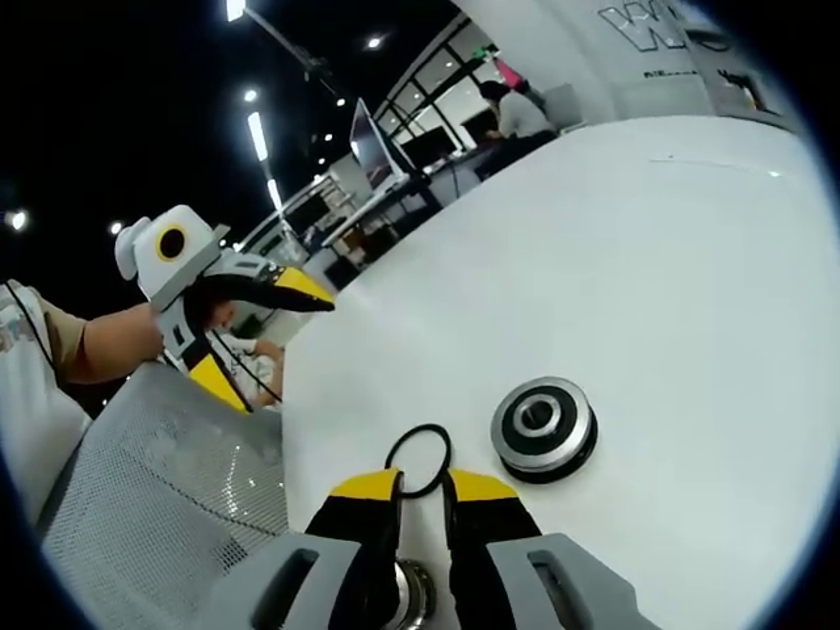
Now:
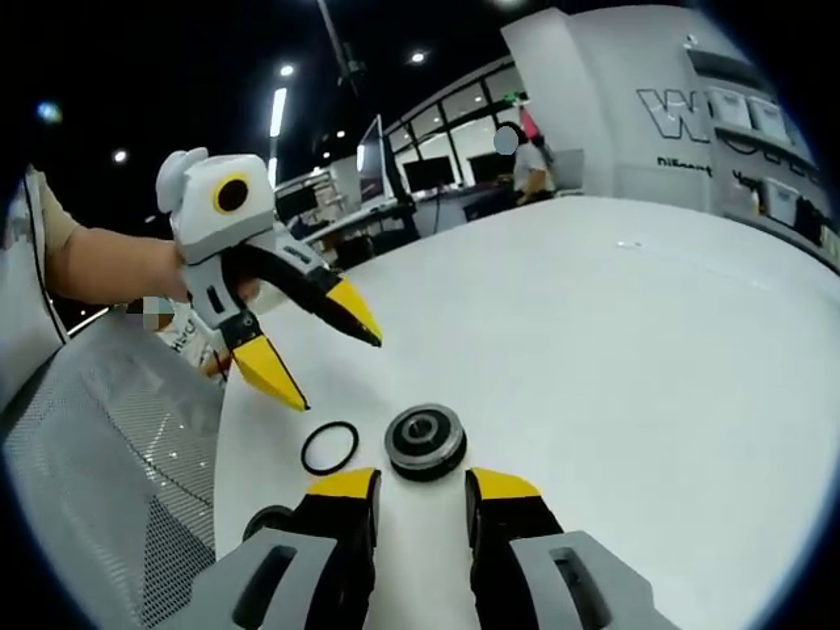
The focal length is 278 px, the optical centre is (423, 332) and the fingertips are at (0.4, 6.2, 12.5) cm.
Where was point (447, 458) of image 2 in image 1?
[579, 449]
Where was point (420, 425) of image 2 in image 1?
[535, 411]
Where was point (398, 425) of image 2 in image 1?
[505, 416]
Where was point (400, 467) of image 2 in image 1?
[516, 469]
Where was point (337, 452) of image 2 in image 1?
[429, 460]
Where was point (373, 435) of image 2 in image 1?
[465, 434]
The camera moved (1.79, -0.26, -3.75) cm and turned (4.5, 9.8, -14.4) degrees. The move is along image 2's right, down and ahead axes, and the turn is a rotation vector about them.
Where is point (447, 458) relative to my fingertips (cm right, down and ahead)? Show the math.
Match in image 1: (579, 449)
Lens distortion: too large to triangulate
Depth by eye: about 12.6 cm
Right of the camera: about 1.2 cm
Down from the camera: about 6.2 cm
Offset = (right, down, depth) - fingertips = (1.2, 6.2, 12.6) - (0.4, 6.2, 12.5) = (0.8, 0.0, 0.1) cm
Would the fingertips close on that exact spot? yes
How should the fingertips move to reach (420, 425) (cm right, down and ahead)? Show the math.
Match in image 1: (535, 411)
Lens distortion: too large to triangulate
Depth by eye: about 14.3 cm
Right of the camera: about -0.2 cm
Down from the camera: about 5.0 cm
Offset = (right, down, depth) - fingertips = (-0.2, 5.0, 14.3) - (0.4, 6.2, 12.5) = (-0.6, -1.2, 1.8) cm
Would the fingertips close on that exact spot? no
